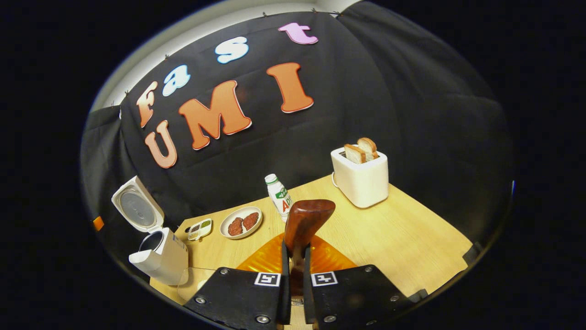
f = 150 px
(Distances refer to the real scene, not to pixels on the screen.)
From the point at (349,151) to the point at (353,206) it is 7.7 in.
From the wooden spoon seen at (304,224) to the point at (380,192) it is 13.4 in.
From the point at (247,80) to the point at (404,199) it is 32.3 in.
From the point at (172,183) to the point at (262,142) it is 25.6 in.
